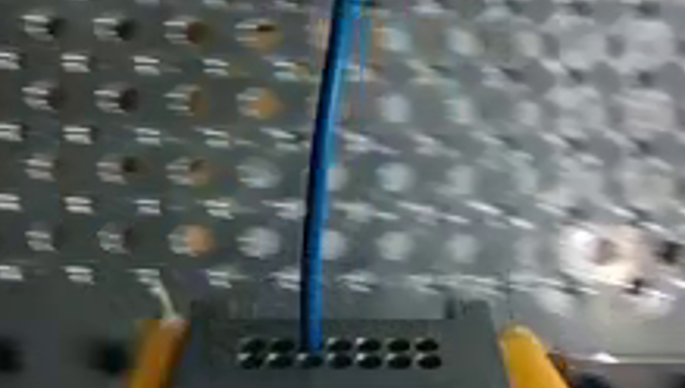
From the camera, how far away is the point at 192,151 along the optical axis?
0.886ft

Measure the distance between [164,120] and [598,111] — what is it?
12.6cm

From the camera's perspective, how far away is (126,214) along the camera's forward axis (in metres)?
0.269

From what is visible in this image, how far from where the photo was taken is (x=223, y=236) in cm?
27.1

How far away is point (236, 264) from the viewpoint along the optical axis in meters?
0.271

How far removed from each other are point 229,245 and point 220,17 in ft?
0.215

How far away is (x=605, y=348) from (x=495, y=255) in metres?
0.043

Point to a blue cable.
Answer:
(333, 114)

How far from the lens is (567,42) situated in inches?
10.84

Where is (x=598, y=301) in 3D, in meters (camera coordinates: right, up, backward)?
(0.075, -0.032, -0.277)

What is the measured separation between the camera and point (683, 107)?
0.911 ft

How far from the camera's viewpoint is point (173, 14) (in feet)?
0.882

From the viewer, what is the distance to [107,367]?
0.884 feet

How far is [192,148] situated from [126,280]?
1.67 inches

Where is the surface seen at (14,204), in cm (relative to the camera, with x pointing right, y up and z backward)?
(-9.4, -0.3, -26.7)
